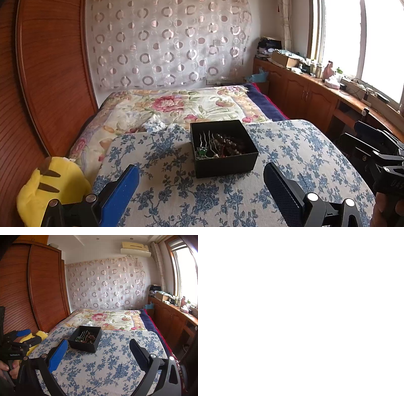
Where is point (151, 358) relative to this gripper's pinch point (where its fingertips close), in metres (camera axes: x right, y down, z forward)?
(0.056, 0.006, -0.070)

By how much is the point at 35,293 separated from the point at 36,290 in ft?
0.178

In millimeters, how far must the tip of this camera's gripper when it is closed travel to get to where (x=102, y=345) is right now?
236

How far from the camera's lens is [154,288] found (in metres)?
1.520

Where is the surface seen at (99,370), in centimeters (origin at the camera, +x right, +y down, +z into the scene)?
(0.5, 18.6, 22.6)

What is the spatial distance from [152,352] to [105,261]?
2.254 m

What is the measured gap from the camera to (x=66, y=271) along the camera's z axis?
6.427 feet

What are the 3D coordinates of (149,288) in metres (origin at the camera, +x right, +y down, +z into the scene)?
(1.504, -0.875, 1.742)

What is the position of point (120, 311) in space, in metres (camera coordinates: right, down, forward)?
(0.434, -0.133, 1.448)

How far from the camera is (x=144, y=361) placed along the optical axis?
6.1 centimetres

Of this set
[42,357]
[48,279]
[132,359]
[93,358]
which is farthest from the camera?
[48,279]

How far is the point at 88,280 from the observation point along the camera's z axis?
6.584 ft

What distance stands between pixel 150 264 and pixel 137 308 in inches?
57.65

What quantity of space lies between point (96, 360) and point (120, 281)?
2077 millimetres

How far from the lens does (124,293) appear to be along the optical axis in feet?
6.510

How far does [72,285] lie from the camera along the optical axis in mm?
2148

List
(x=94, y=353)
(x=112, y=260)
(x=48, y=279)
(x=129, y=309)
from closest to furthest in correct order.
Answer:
(x=94, y=353) → (x=48, y=279) → (x=112, y=260) → (x=129, y=309)

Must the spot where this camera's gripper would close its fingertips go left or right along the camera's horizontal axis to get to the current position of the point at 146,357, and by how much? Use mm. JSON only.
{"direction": "right", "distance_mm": 50}

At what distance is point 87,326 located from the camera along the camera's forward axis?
1.343ft

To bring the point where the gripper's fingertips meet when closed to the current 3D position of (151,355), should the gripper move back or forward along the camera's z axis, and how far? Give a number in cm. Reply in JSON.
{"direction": "back", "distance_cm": 6.6}

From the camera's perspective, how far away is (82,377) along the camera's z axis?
0.202 meters

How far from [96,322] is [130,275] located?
163.6cm

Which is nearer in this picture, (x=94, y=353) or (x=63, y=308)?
(x=94, y=353)

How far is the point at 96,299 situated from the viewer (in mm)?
2222

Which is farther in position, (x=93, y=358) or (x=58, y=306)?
(x=58, y=306)

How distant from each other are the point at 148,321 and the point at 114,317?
568 millimetres

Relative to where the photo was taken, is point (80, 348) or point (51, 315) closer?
point (80, 348)
